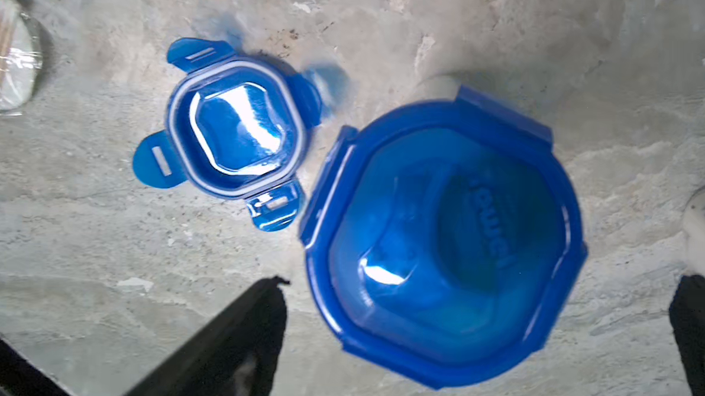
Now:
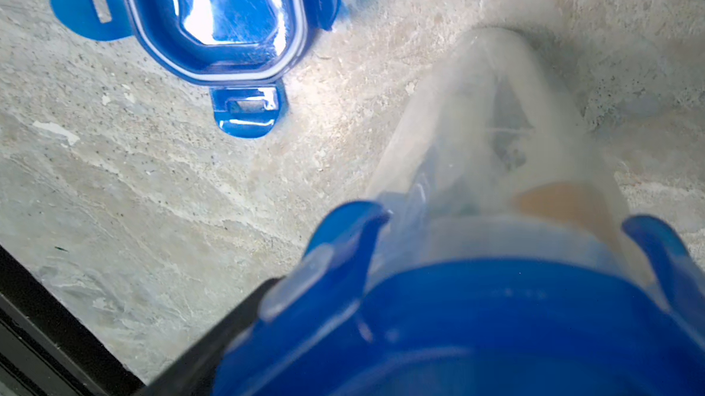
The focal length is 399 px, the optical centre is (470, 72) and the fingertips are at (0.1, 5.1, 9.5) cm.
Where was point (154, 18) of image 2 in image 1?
[199, 163]
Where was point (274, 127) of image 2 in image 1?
[297, 214]
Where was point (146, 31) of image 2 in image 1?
[196, 173]
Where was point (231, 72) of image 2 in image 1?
[259, 181]
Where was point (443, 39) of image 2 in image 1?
[399, 103]
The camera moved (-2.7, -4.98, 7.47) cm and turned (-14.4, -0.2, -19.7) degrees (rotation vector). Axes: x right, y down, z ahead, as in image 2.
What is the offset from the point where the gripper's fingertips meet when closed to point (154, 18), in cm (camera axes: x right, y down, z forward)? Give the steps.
In image 1: (199, 163)
Lens distortion: small, but non-square pixels can throw off triangulation
Estimated depth ≈ 18.4 cm
Right of the camera ≈ -14.7 cm
Down from the camera ≈ -2.3 cm
Offset = (right, down, depth) − fingertips = (-14.7, -2.3, 18.4) − (0.1, 5.1, 9.5) = (-14.8, -7.4, 8.9) cm
If I closed now, would that point be between the fingertips? no
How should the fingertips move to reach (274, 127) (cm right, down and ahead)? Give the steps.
In image 1: (297, 214)
Lens distortion: small, but non-square pixels can throw off triangulation
Estimated depth ≈ 20.9 cm
Right of the camera ≈ -10.3 cm
Down from the camera ≈ 2.7 cm
Offset = (right, down, depth) − fingertips = (-10.3, 2.7, 20.9) − (0.1, 5.1, 9.5) = (-10.4, -2.4, 11.4) cm
If I closed now, would that point be between the fingertips? no
